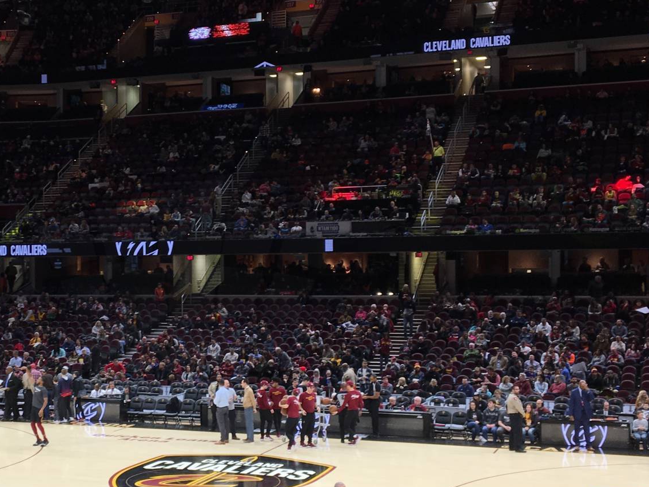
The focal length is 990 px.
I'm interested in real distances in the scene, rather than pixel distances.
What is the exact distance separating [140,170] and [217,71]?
506 centimetres

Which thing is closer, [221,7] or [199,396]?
[199,396]

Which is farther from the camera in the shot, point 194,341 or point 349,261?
point 349,261

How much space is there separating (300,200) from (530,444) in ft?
51.8

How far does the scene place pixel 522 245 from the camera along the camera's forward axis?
3166cm

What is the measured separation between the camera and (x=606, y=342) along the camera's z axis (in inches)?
1080

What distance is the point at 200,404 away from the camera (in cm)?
2524

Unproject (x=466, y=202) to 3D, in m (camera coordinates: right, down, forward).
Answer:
(4.56, -1.33, 33.53)

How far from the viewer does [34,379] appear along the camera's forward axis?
962 inches

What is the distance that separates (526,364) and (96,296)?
16928 mm

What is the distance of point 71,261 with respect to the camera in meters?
42.8

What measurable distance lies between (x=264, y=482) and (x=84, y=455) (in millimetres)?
4886

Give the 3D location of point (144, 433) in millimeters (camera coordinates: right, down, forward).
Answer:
(-4421, 4690, 24076)

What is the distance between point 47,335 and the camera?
32.2 metres

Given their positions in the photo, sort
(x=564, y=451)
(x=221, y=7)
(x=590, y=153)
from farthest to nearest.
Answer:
(x=221, y=7) > (x=590, y=153) > (x=564, y=451)

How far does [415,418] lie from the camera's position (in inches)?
945

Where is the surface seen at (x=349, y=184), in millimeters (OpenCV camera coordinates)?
(833, -2123, 36544)

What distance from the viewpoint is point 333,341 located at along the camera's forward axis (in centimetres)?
2968

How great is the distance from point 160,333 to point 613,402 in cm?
1442

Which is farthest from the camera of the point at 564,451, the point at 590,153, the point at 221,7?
the point at 221,7

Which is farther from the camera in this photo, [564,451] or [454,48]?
[454,48]

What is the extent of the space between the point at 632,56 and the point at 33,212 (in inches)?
965

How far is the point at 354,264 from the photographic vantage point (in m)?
37.3
